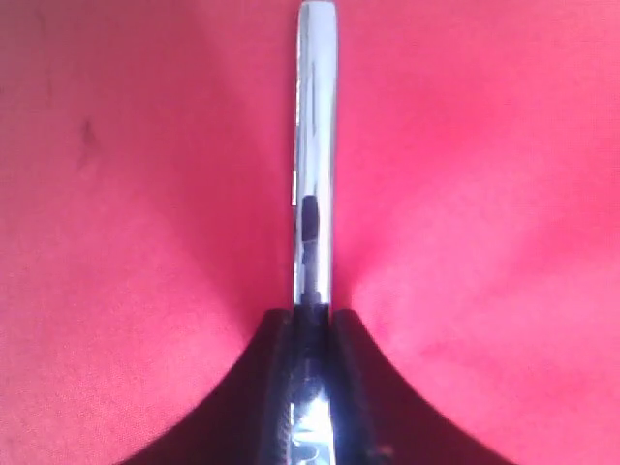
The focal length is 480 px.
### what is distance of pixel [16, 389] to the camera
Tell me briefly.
Pixel [16, 389] sits about 11.9 cm away.

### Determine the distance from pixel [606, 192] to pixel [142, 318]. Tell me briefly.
Best guess: 11.7 cm.

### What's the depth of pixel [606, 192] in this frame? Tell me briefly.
Around 11.6 cm.

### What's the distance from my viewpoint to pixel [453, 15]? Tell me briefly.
11.7 cm from the camera.

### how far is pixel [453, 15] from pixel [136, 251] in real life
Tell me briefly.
Just about 9.7 cm.

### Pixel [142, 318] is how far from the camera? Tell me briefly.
The depth is 11.9 cm.

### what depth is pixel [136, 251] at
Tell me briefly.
The depth is 11.9 cm.

